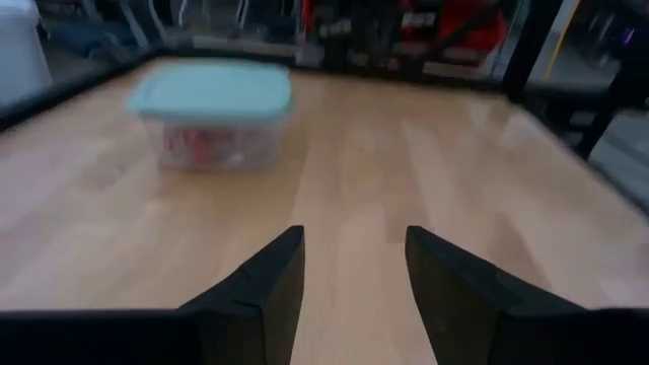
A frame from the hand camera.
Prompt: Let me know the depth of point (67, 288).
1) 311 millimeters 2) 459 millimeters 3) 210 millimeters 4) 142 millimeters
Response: 3)

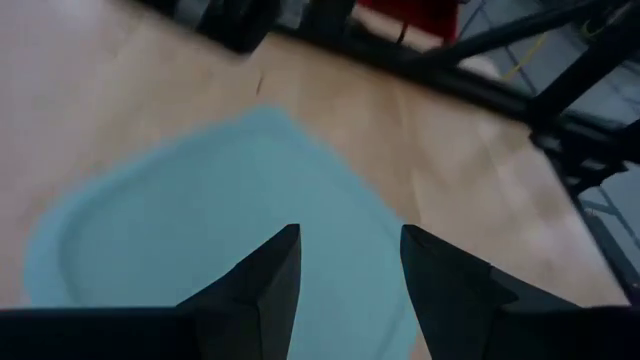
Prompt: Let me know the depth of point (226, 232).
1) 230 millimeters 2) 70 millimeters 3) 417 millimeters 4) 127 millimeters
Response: 1)

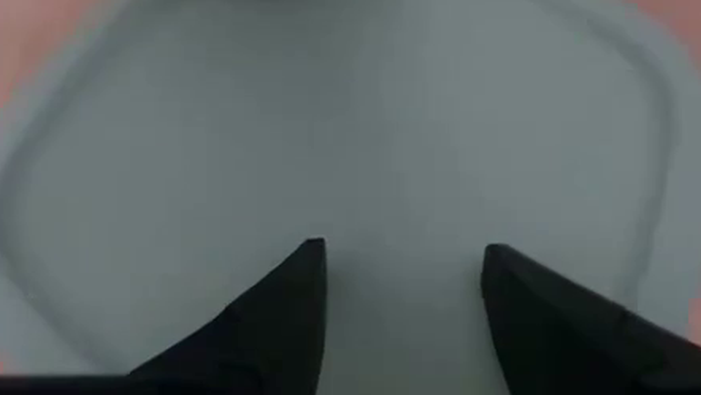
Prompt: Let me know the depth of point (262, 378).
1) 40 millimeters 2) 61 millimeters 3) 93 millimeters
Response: 2)

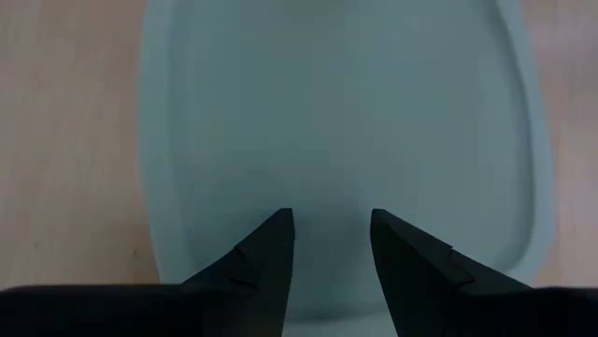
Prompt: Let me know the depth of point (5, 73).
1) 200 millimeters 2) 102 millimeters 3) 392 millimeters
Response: 2)

